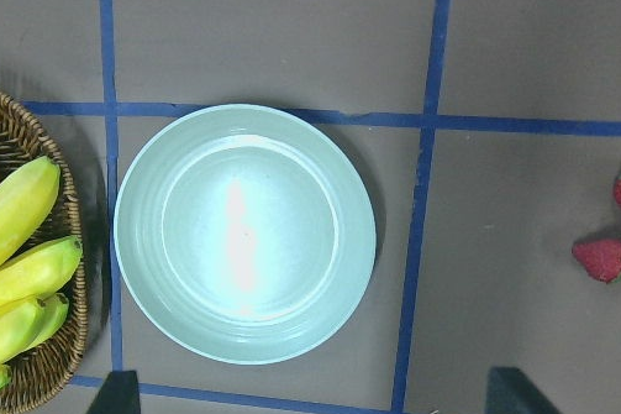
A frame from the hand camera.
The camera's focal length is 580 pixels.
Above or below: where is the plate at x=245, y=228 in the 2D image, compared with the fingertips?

Above.

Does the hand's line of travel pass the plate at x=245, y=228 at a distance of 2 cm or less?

No.

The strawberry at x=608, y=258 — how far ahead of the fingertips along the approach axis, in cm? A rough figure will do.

24 cm.

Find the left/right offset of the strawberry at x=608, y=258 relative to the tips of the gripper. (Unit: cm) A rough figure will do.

21 cm to the right.

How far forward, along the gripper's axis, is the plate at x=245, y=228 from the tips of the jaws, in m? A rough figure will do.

0.29 m.

